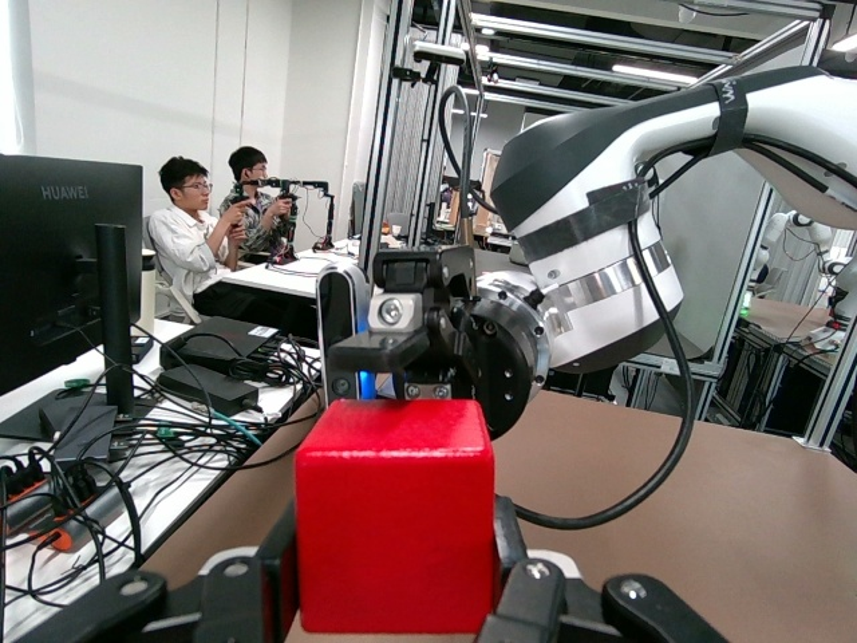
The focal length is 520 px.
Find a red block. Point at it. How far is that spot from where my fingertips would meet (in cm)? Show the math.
Where the fingertips would meet: pixel (400, 523), depth ≈ 16.4 cm
Red block: pixel (394, 476), depth ≈ 12.4 cm
Ahead = object depth − fingertip depth = 12.4 − 16.4 = -4.0 cm
Right of the fingertips ≈ 0.1 cm
Down from the fingertips ≈ -2.7 cm
Total distance = √(ahead² + right² + down²) = √((-4.0)² + 0.1² + (-2.7)²) = 4.8 cm
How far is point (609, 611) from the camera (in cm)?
10.7
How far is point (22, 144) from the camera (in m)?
2.26
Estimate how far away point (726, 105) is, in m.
0.34
